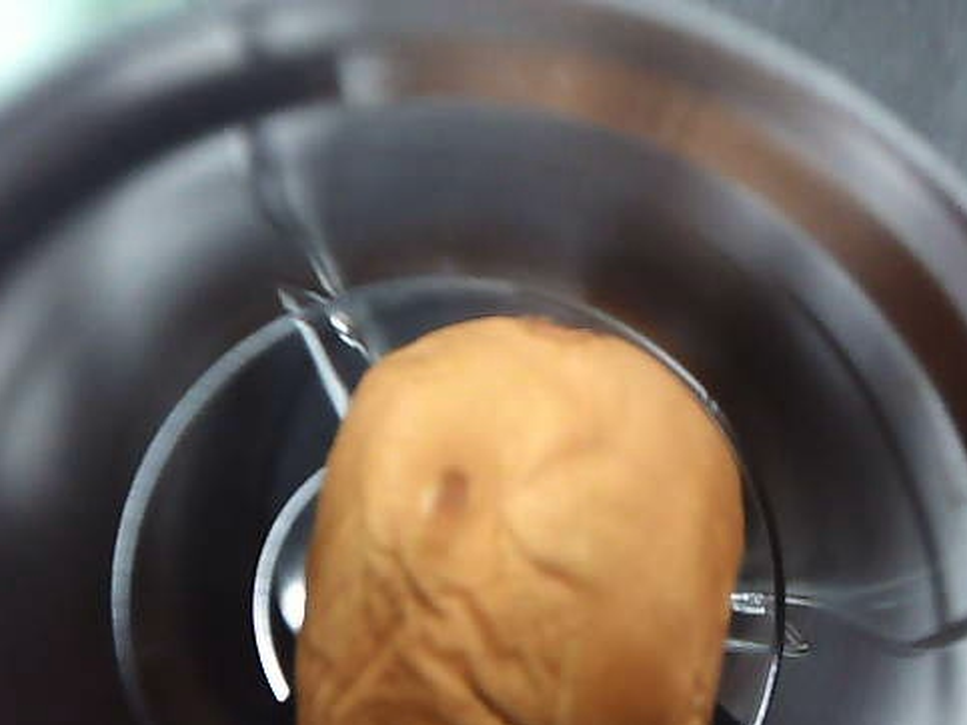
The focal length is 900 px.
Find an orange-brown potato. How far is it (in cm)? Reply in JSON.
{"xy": [515, 623], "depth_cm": 8.5}
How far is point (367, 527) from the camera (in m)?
0.092
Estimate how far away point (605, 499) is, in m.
0.088
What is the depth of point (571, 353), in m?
0.096
